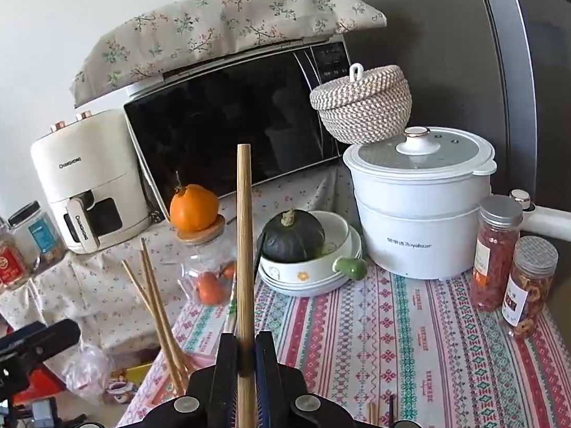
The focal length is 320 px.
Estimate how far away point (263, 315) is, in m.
0.482
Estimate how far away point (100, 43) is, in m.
0.405
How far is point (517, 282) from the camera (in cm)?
25.8
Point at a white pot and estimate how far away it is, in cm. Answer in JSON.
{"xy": [422, 182], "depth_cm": 32.8}
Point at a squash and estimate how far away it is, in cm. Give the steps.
Position in the image: (293, 236)
Edges: (263, 236), (324, 236)
Size in pixels = 324 - 263 = 61 px
True size ≈ 9.2 cm
Depth = focal length * true size / size in pixels = 320 * 9.2 / 61 = 48.3 cm
